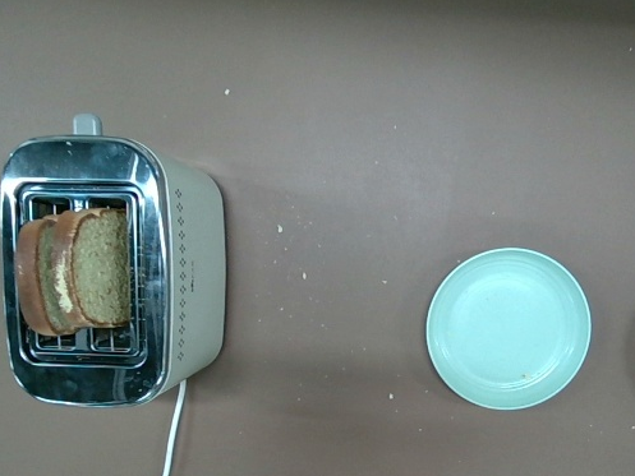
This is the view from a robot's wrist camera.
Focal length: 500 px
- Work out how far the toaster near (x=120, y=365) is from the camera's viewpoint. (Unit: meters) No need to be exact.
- 0.46 m
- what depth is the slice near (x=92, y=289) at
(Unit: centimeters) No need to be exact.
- 43 cm
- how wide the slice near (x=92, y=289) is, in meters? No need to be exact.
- 0.06 m
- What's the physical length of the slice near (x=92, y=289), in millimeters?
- 100 mm
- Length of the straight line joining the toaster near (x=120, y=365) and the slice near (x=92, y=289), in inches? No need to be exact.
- 3 in
